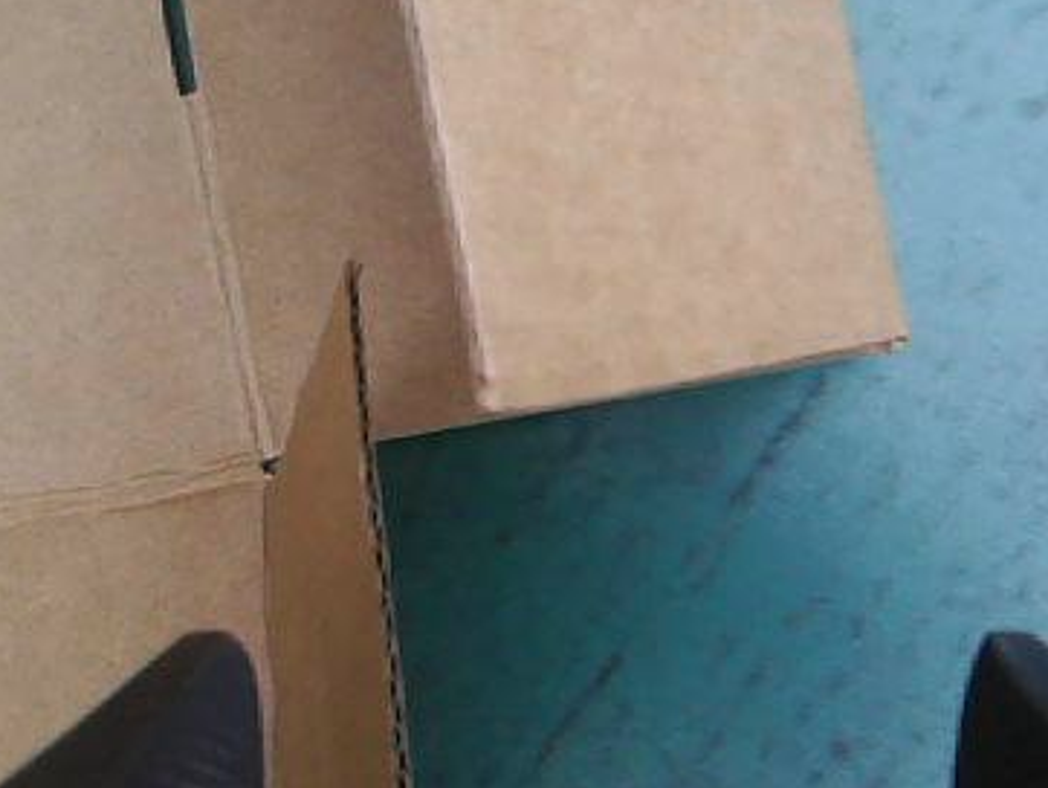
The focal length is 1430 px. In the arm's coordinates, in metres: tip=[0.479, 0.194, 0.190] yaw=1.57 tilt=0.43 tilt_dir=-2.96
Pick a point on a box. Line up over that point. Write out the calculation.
Box: at (82, 36)
Spot straight below the gripper: (642, 605)
Offset right in the picture ≈ -0.091 m
Offset up in the picture ≈ 0.089 m
Picture right, in the arm's axes = (cos(yaw), sin(yaw)) = (cos(1.57), sin(1.57)) = (0.001, 1.000)
Picture up, in the arm's axes = (-sin(yaw), cos(yaw)) = (-1.000, 0.001)
Move = offset right · picture right + offset up · picture up = -0.091 · (0.001, 1.000) + 0.089 · (-1.000, 0.001) = (-0.089, -0.091) m
Goal = tip + move = (0.479, 0.194) + (-0.089, -0.091) = (0.390, 0.103) m
Length of the move = √((-0.089)² + (-0.091)²) = 0.127 m
Lined up before the move (within 0.02 m)? 0.127 ≥ 0.02, so no
